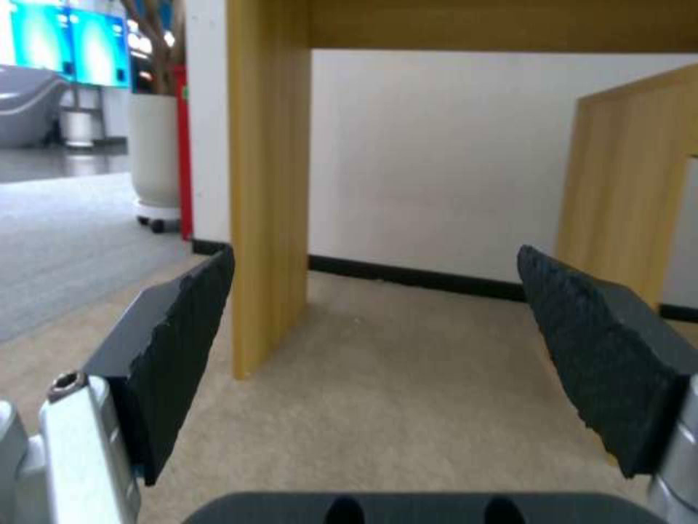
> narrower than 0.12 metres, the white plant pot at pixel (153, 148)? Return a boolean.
false
